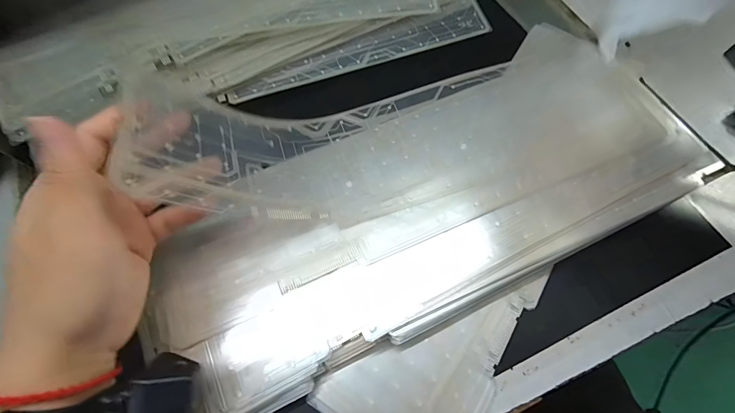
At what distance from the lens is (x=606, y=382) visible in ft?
1.629

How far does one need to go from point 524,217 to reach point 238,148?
0.717 ft

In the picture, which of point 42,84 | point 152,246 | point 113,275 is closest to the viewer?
point 113,275

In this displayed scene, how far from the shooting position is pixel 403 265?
25.8 centimetres

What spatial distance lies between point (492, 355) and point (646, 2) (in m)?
0.336

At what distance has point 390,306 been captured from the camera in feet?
0.820

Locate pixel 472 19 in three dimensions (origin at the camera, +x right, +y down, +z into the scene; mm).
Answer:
(112, -198, 383)

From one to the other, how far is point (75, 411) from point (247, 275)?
0.382 feet

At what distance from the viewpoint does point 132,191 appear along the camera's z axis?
0.185m

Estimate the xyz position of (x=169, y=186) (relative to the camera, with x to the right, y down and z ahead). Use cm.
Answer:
(-11.1, -1.1, 20.3)

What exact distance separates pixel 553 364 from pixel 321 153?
0.237m

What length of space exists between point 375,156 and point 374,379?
0.559 ft

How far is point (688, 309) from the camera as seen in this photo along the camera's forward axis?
0.274 metres

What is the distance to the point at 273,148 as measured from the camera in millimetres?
290

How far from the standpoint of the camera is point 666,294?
0.916 ft

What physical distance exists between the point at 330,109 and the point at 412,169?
17.0 cm

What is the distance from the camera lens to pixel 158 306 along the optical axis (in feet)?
0.856

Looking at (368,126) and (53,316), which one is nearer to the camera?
(53,316)

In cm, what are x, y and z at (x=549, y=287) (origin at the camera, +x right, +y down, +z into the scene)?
(14.2, 6.3, 28.2)

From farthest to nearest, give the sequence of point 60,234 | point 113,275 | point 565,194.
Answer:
point 565,194 > point 113,275 > point 60,234

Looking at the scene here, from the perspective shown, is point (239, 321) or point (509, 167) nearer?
point (239, 321)

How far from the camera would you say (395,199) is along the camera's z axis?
11.08 inches
